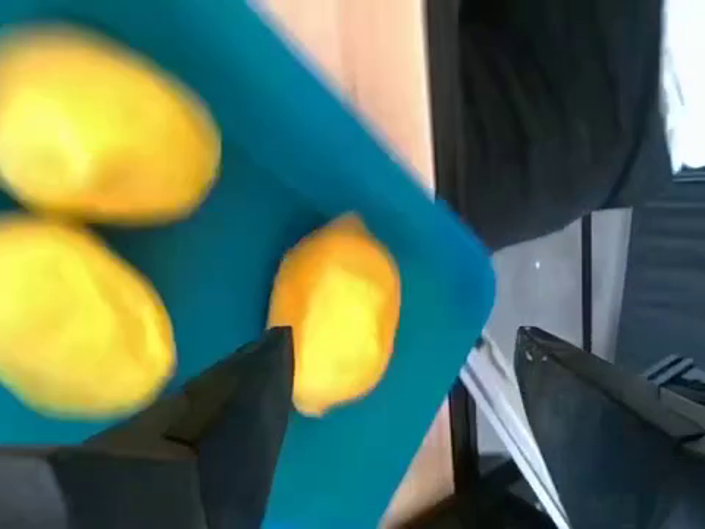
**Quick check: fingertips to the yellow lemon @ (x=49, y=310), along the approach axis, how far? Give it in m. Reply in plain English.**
Something like 0.013 m.

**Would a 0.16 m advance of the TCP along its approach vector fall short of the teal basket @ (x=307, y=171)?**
no

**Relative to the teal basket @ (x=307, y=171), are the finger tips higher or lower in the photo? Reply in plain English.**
In the photo, the finger tips appear lower than the teal basket @ (x=307, y=171).

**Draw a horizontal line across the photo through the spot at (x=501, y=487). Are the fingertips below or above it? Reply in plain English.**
The fingertips appear above the spot at (x=501, y=487) in the photo.

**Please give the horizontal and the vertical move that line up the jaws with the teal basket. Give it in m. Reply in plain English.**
Move the gripper 0.035 m left and 0.026 m up.

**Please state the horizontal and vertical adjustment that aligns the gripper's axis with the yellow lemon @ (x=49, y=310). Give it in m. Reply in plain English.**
The move is 0.091 m left and 0.004 m up.

